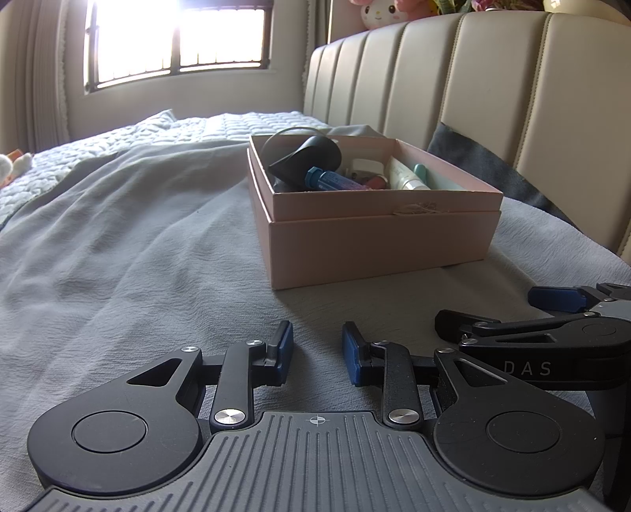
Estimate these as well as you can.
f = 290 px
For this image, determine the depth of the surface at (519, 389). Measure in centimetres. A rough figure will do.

It's roughly 6 cm from the lens.

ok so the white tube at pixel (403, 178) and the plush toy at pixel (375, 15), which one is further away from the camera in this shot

I think the plush toy.

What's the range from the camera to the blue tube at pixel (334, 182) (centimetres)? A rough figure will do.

Close to 25 cm.

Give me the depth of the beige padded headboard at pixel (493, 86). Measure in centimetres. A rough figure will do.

Estimated at 32 cm.

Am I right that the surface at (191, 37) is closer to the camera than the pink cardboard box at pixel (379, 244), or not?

no

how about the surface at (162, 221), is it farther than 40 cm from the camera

no

